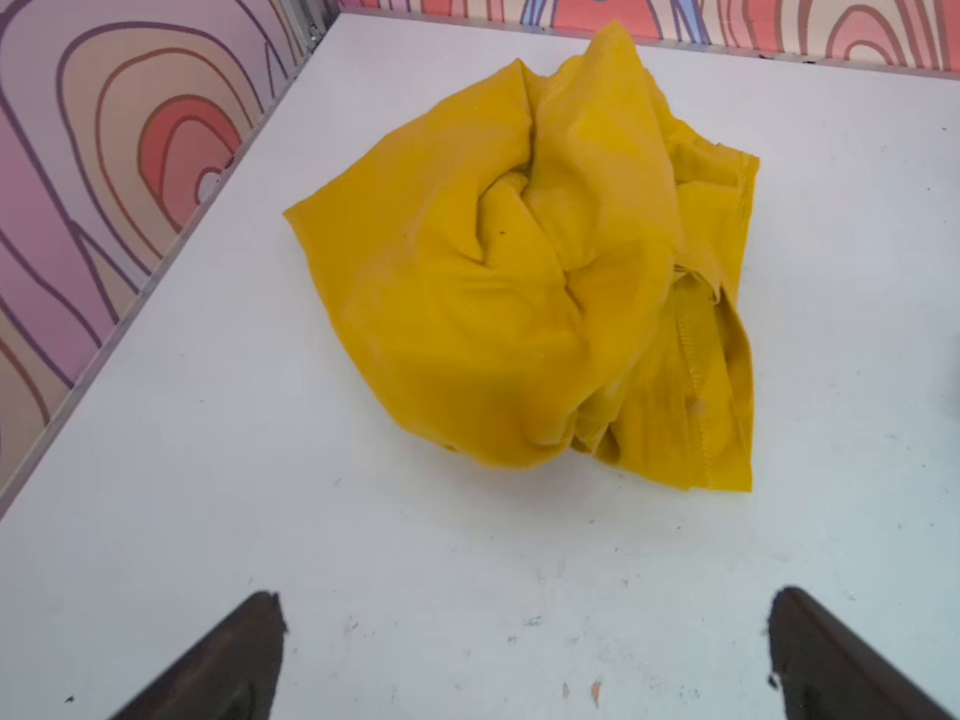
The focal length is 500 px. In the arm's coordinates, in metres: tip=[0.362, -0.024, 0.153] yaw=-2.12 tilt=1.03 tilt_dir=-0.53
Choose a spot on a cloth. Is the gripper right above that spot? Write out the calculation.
Cloth: pixel (522, 244)
Going straight down, the gripper lands at: (526, 653)
Offset right in the image: about 0.000 m
Offset up in the image: about 0.140 m
Image right, in the arm's axes = (cos(yaw), sin(yaw)) = (cos(-2.12), sin(-2.12)) = (-0.522, -0.853)
Image up, in the arm's axes = (-sin(yaw), cos(yaw)) = (0.853, -0.522)
Move = offset right * image right + offset up * image up = 0.000 * (-0.522, -0.853) + 0.140 * (0.853, -0.522) = (0.119, -0.073) m
Target = tip + move = (0.362, -0.024) + (0.119, -0.073) = (0.481, -0.097) m
Length of the move = sqrt(0.119^2 + (-0.073)^2) = 0.140 m
Lined up (within 0.02 m)? 0.140 >= 0.02, so no
